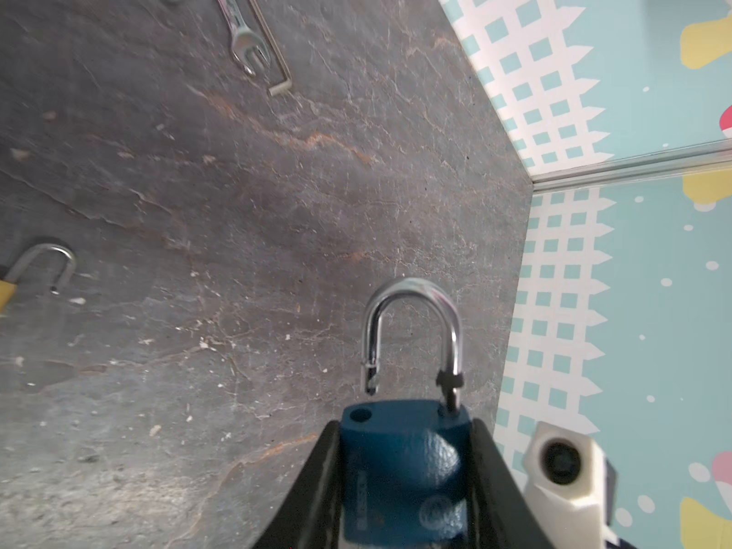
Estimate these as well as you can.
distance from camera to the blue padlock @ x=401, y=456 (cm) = 8.2
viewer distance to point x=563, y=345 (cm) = 56.3
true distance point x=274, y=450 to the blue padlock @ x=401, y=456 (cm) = 23.1
